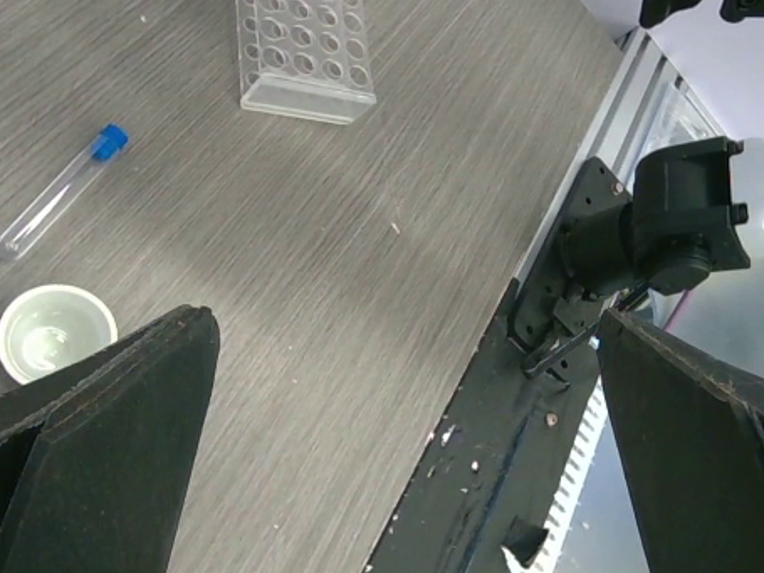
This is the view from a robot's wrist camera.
Q: Relative to the hand, does the blue cap seen at (x=111, y=138) fall on the left or right?
A: left
Q: gap between jaw tips and the small white round dish seen at (x=56, y=323)? No need to be exact.
A: 21 cm
Q: Teleop check — nudging the hand 7.9 cm forward, would it still be short of the blue cap seen at (x=111, y=138)?
A: yes
